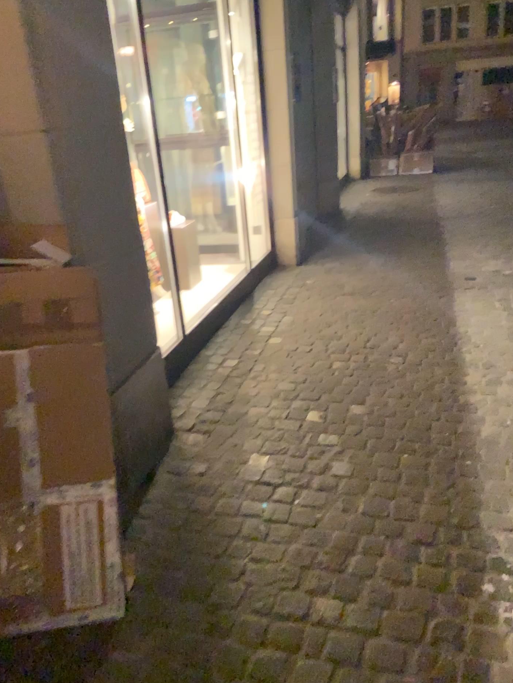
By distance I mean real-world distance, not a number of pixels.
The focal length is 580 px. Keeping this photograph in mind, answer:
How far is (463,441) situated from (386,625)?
1076 millimetres

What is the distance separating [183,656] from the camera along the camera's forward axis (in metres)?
1.56

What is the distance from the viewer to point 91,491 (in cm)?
170

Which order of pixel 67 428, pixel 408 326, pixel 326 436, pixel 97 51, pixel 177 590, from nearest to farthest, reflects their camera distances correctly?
pixel 67 428, pixel 177 590, pixel 97 51, pixel 326 436, pixel 408 326

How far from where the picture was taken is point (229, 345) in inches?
143

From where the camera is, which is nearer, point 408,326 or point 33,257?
point 33,257

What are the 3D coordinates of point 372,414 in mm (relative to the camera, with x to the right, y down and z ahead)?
(549, 344, 2747)

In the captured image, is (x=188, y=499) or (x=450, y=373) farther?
(x=450, y=373)

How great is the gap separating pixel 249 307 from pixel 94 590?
2.82 m

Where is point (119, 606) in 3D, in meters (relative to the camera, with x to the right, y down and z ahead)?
(-0.41, 0.79, 1.73)

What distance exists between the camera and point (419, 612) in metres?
1.66

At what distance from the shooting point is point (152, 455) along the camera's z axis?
93.5 inches

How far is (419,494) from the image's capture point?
2158 mm

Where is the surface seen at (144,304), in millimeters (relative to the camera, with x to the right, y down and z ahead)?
(-450, -150, 2335)

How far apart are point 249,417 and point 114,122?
1.45 meters

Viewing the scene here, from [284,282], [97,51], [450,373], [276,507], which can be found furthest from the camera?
[284,282]

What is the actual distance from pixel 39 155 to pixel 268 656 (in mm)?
1568

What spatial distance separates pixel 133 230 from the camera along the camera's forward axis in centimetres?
226

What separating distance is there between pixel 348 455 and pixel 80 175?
150cm

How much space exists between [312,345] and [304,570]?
6.18 ft

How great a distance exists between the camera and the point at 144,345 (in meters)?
2.35

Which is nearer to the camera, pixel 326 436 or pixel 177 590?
pixel 177 590

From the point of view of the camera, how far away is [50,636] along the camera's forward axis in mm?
1646
